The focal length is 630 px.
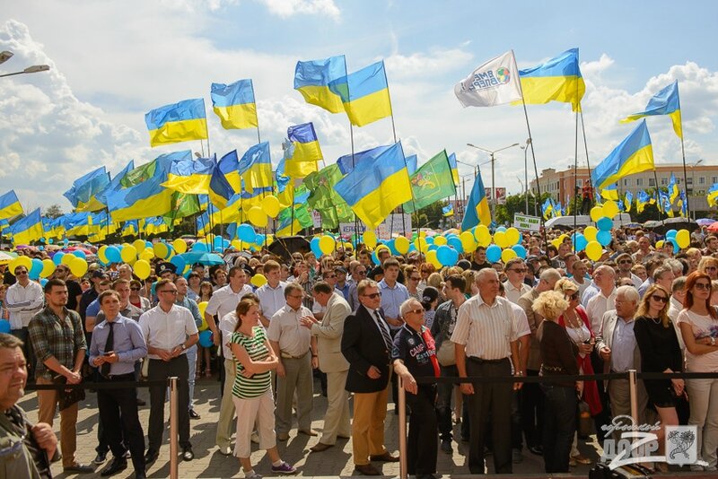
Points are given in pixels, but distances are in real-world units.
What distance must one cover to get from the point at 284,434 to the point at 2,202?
23.2 meters

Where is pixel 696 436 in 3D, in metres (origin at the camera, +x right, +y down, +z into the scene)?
(3.16, 1.85, 5.86)

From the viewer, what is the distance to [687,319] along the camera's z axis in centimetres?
591

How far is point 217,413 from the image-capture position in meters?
8.52

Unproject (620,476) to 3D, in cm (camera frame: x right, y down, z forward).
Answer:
(182, 165, 435)

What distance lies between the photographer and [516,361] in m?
6.04

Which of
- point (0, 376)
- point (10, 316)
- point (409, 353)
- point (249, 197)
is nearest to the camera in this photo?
point (0, 376)

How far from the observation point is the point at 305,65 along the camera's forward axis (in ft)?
52.5

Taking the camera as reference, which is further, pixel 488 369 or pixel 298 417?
pixel 298 417

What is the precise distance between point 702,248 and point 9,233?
32883 millimetres

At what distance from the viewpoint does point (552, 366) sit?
19.0 feet

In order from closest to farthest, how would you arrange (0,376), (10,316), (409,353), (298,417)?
(0,376) → (409,353) → (298,417) → (10,316)

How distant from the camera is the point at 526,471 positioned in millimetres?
6133

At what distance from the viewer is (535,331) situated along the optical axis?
263 inches

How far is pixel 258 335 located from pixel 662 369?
12.4ft

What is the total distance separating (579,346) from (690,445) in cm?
130

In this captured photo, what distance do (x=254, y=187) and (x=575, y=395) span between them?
1489 centimetres

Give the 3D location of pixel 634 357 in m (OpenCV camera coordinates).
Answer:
(2.60, 1.11, 5.90)

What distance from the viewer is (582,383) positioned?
601 centimetres

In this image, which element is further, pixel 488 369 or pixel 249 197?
pixel 249 197

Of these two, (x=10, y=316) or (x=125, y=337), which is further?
(x=10, y=316)

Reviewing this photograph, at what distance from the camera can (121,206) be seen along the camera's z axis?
19.5 m

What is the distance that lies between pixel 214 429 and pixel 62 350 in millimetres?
2392
